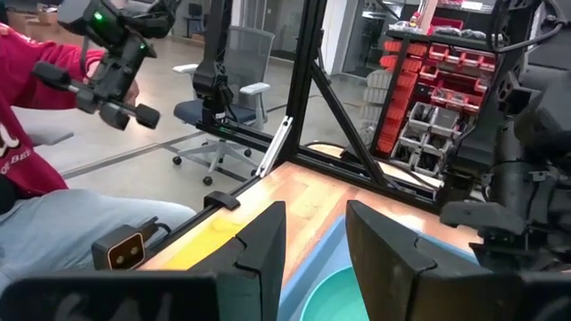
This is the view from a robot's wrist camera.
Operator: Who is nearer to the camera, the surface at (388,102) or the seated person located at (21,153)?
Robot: The seated person located at (21,153)
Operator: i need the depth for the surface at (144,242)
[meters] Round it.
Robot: About 0.39 meters
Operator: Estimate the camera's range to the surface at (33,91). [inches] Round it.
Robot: About 24 inches
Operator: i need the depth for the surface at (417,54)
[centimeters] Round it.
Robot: About 224 centimeters
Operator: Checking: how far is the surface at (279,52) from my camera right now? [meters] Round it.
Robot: About 5.38 meters
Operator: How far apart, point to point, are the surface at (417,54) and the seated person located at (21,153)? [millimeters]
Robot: About 2425 millimeters
